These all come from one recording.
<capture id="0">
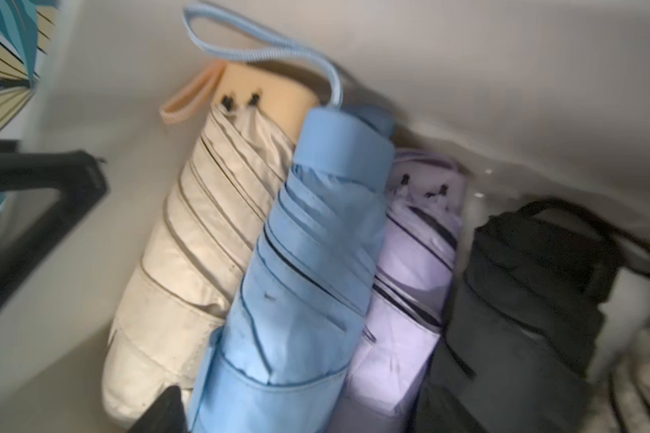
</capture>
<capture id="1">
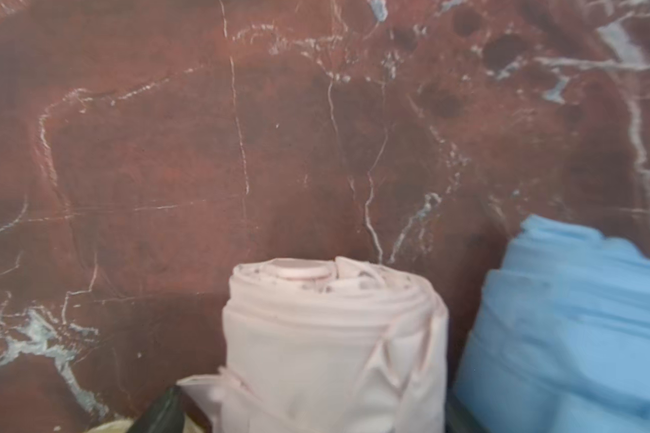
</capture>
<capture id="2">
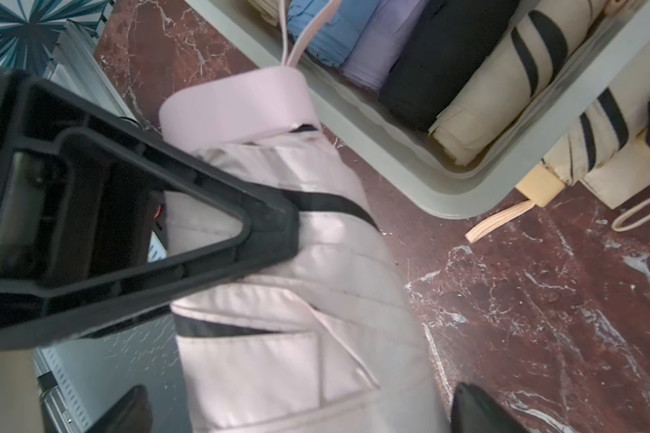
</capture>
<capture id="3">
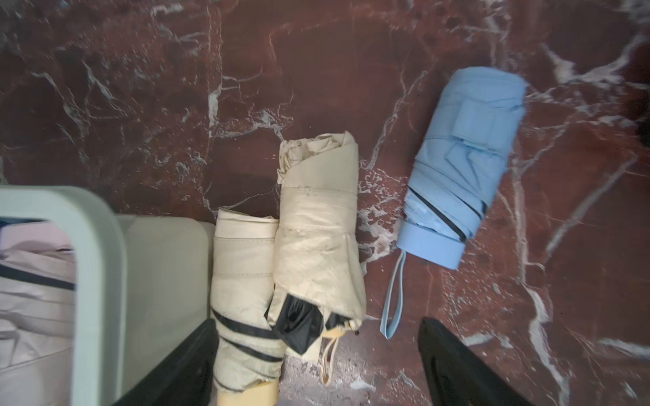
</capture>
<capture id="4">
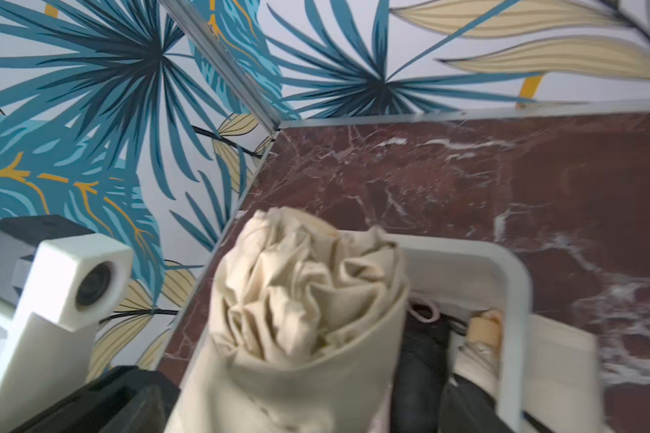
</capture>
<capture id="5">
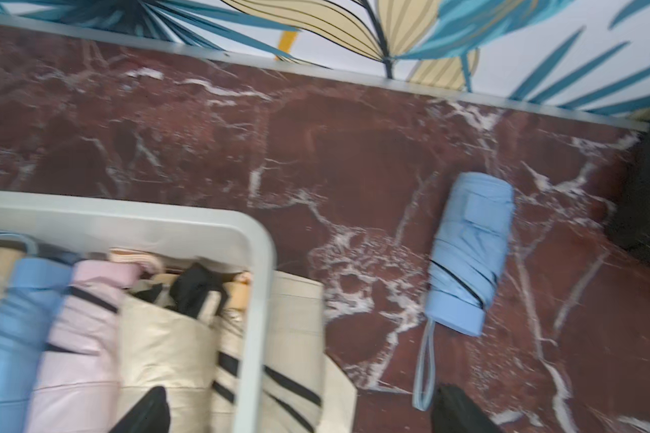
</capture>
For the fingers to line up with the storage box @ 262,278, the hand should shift 2.8 centimetres left.
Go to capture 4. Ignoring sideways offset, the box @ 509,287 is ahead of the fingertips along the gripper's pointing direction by 12.8 centimetres.
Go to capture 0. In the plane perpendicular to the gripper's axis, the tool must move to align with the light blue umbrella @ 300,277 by 0.2 centimetres left and 1.0 centimetres up.
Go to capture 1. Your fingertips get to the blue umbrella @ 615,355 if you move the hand 6.5 centimetres right, 3.0 centimetres up and 1.1 centimetres back.
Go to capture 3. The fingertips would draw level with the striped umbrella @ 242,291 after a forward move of 7.5 centimetres.
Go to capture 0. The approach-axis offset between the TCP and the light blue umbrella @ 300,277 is 4.0 centimetres.
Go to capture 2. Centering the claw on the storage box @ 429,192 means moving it 7.1 centimetres right and 0.9 centimetres up.
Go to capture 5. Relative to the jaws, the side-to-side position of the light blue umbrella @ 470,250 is 16.5 centimetres right.
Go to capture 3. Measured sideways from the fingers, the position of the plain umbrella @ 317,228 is 0.3 centimetres left.
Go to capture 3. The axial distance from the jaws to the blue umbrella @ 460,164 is 11.5 centimetres.
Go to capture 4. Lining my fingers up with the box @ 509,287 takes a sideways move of 14.3 centimetres right.
